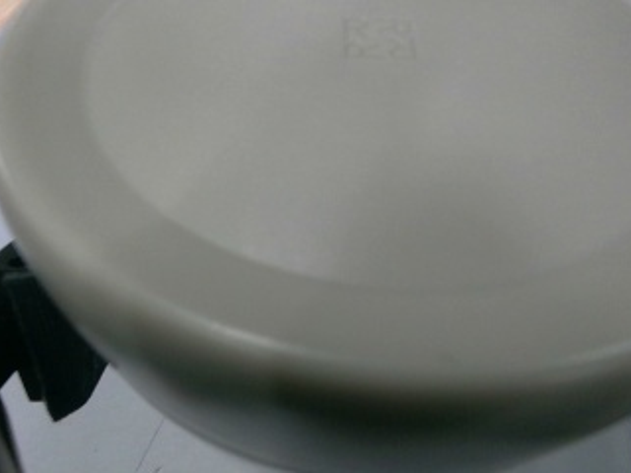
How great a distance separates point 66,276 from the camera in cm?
7.0

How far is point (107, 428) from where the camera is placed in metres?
0.19

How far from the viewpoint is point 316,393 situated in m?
0.06

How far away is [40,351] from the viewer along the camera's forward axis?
0.08 meters

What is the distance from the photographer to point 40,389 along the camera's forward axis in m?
0.08

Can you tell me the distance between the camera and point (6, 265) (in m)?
0.08

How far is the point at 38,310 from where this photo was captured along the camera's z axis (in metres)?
0.07

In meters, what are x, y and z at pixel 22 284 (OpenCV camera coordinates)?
(-0.050, 0.008, 0.072)

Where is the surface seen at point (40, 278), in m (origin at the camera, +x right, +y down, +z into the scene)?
(-0.048, 0.007, 0.073)

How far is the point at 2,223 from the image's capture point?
252mm

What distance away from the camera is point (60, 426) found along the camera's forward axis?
0.19m
